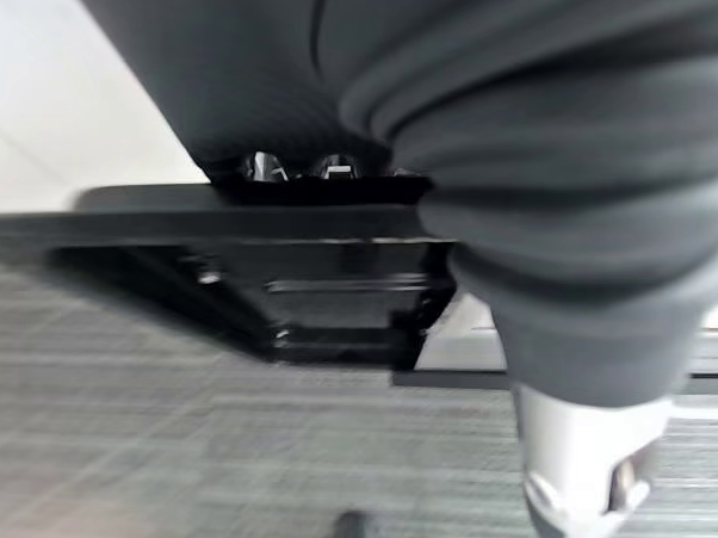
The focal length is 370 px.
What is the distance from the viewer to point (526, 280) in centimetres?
6.0

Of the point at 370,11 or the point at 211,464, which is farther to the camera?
the point at 211,464

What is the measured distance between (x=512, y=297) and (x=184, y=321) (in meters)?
0.171

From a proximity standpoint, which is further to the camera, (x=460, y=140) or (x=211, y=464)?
(x=211, y=464)

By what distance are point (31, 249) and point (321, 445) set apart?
60.5cm

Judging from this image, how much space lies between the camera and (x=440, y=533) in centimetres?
57.7

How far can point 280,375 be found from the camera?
0.676 meters

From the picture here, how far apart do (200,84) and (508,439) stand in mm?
679

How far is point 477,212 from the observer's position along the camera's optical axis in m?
0.063

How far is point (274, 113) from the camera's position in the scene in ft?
0.282

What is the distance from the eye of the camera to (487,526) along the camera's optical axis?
1.873ft

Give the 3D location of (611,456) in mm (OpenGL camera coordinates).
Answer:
(49, -36, -68)

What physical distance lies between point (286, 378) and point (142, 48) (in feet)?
2.151

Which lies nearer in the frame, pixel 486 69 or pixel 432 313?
pixel 486 69

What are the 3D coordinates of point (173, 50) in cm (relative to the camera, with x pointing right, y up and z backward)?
(-3.3, 3.9, -7.1)

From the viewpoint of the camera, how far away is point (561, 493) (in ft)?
0.249

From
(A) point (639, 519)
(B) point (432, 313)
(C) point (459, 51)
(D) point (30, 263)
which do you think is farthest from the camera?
(A) point (639, 519)

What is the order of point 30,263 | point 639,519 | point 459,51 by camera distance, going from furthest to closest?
1. point 639,519
2. point 30,263
3. point 459,51

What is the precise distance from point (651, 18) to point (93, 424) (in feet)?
2.903

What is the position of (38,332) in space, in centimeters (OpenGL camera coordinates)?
(-62.4, -12.5, -74.9)

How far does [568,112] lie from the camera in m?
0.046

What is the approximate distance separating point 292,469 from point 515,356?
0.668 metres

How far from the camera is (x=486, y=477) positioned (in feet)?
1.938
